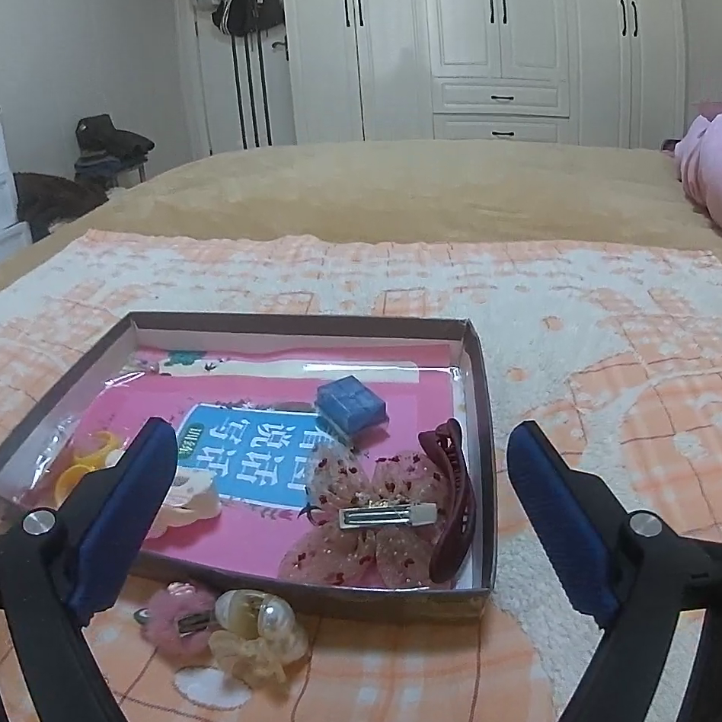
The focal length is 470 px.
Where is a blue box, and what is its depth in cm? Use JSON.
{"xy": [351, 404], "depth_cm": 29.0}
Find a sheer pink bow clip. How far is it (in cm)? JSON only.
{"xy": [370, 526], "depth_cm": 20.5}
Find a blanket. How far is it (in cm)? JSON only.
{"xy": [652, 374], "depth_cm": 31.1}
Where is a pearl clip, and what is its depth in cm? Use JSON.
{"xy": [260, 629], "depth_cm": 15.2}
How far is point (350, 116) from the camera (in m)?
2.51
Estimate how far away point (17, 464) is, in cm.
24.9
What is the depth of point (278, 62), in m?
2.88
